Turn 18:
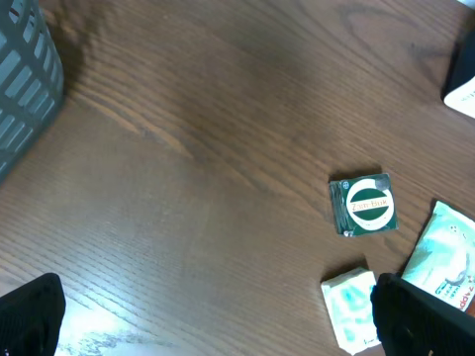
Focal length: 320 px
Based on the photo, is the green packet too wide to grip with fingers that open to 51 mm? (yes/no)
yes
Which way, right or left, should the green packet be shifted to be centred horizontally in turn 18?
left
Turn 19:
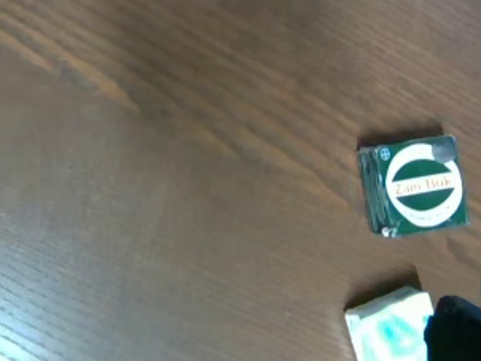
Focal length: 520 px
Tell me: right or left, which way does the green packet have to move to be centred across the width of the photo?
left
